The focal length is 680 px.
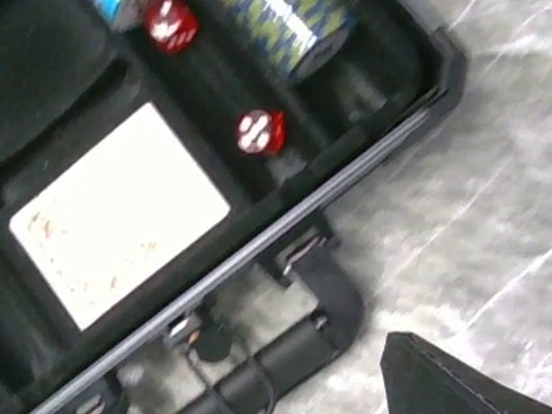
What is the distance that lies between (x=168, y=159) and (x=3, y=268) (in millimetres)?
106

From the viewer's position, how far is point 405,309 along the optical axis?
326mm

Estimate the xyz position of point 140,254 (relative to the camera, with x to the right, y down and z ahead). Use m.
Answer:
(-0.064, 0.023, 0.313)

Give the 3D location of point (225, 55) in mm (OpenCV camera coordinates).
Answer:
(-25, -72, 330)

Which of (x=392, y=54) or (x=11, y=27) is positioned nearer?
(x=392, y=54)

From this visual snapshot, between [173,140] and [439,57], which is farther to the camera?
[173,140]

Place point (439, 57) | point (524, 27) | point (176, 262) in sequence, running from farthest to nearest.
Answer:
point (524, 27)
point (176, 262)
point (439, 57)

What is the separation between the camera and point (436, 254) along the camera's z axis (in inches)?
12.85

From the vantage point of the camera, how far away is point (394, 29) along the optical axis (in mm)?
299

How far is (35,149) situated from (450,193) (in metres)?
0.21

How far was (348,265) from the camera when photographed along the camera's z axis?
330 mm

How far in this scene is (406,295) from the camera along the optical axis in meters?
0.33

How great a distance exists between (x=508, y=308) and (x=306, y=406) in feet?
0.34

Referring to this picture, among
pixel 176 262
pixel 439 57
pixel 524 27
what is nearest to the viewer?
pixel 439 57

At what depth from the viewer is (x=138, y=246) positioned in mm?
314

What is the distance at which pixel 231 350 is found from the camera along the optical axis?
1.083ft

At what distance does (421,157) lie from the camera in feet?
1.08

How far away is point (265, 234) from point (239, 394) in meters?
0.08

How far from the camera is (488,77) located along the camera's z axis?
33.0 cm

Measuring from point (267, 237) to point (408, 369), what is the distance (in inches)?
6.12

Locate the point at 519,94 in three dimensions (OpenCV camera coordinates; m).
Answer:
(0.110, -0.050, 0.328)

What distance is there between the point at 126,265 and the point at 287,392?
0.10 metres
